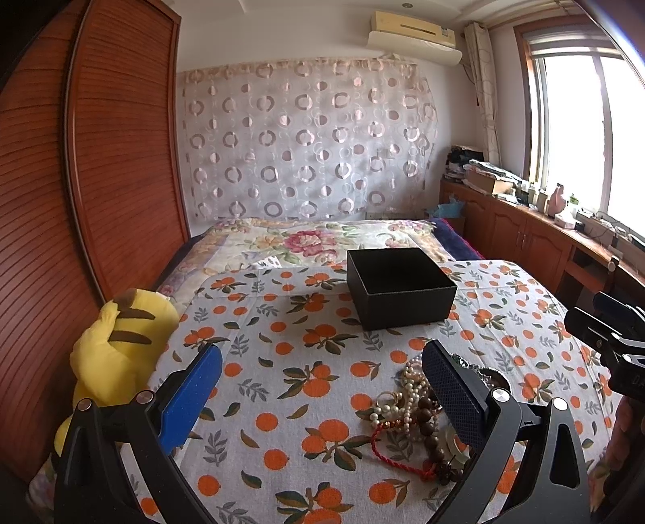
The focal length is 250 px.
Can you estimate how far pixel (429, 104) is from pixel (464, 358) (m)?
2.377m.
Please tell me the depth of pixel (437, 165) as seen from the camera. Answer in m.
2.042m.
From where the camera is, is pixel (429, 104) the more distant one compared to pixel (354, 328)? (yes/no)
Yes.
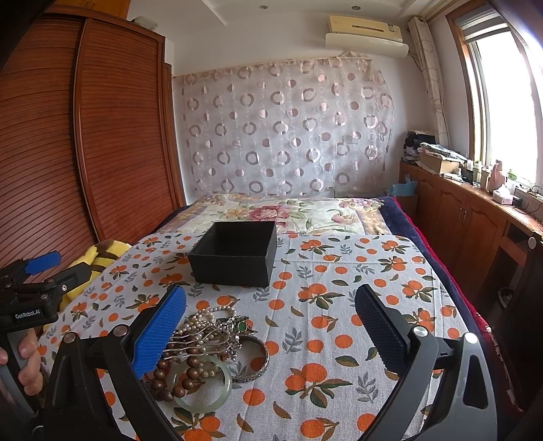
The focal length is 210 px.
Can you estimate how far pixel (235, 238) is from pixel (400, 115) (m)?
2.277m.
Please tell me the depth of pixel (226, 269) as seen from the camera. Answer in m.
0.313m.
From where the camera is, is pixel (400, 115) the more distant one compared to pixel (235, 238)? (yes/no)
Yes.
